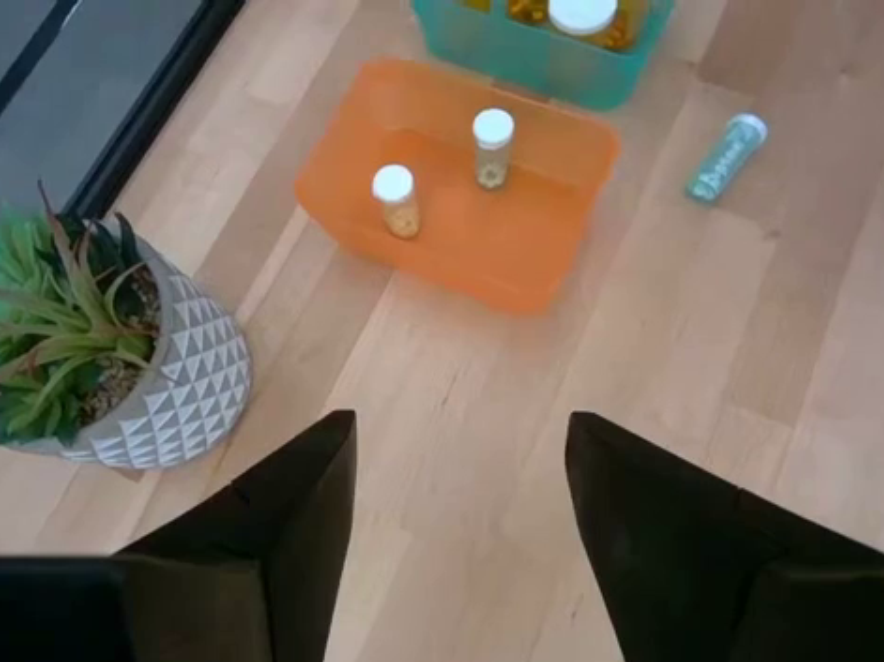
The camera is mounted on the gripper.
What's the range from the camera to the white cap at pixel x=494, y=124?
39.9 centimeters
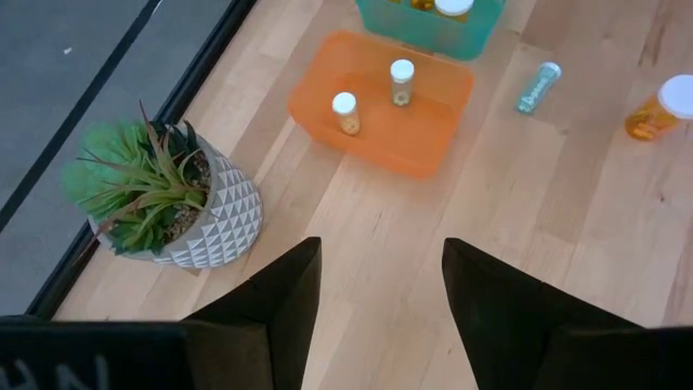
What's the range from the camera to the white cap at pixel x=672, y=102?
34.6 centimeters
